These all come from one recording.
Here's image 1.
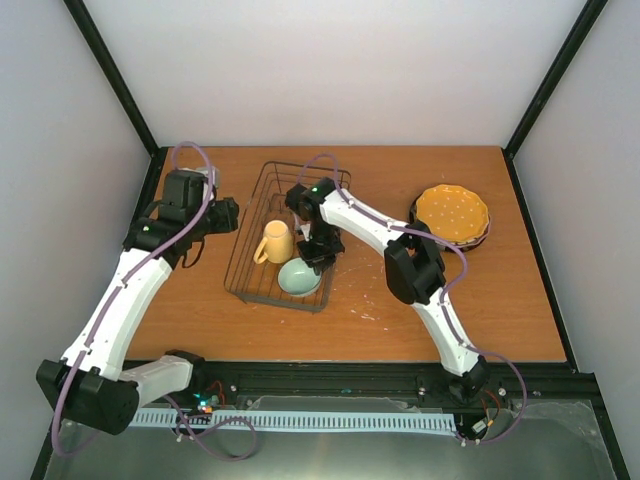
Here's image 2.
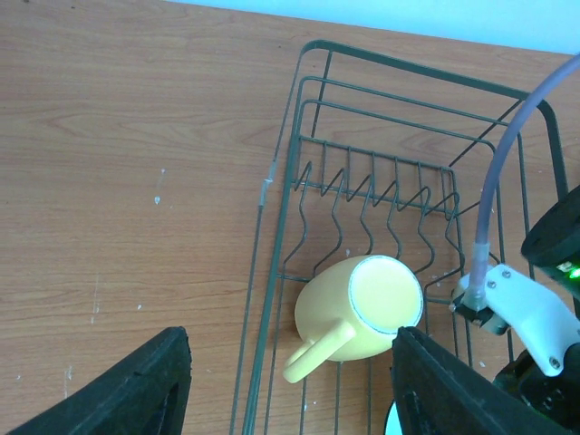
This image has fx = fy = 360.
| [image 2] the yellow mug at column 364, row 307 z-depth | 24cm |
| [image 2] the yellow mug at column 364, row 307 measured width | 7cm |
